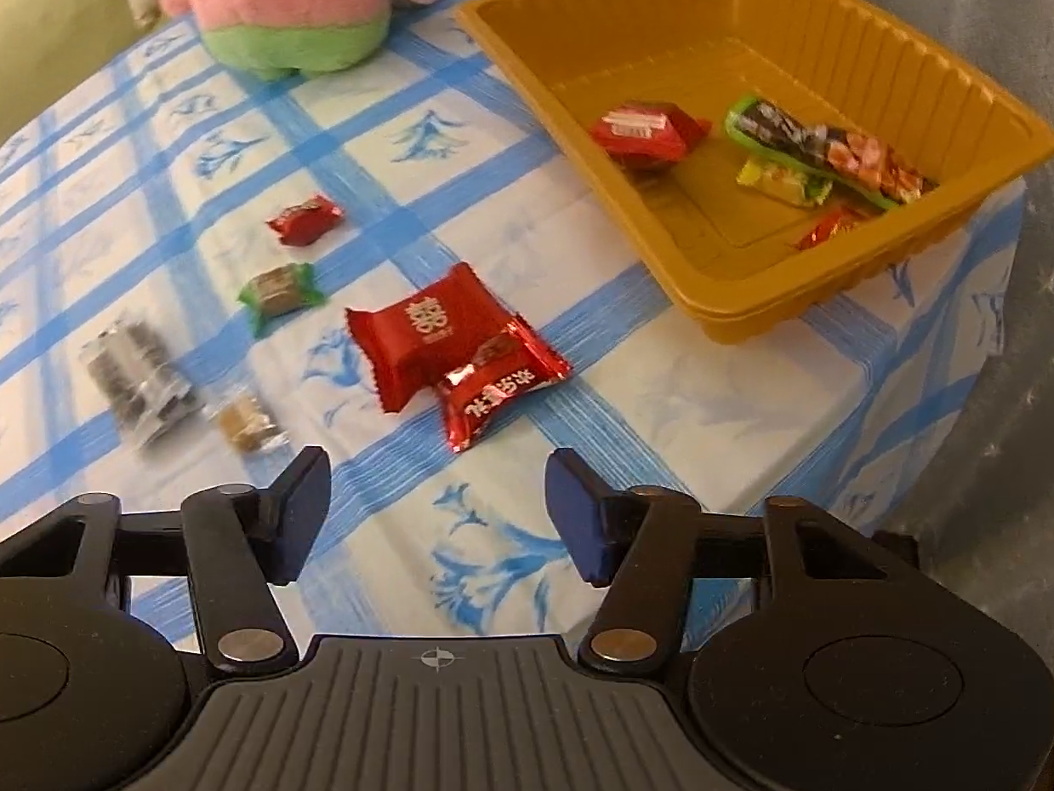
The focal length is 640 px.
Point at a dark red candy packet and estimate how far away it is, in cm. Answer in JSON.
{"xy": [430, 332], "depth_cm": 24.7}
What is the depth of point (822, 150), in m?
0.250
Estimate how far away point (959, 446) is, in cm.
51.4
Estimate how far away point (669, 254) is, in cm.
18.9
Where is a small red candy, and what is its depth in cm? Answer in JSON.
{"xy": [299, 225], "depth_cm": 33.5}
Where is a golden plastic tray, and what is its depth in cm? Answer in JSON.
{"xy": [700, 25], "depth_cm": 36.9}
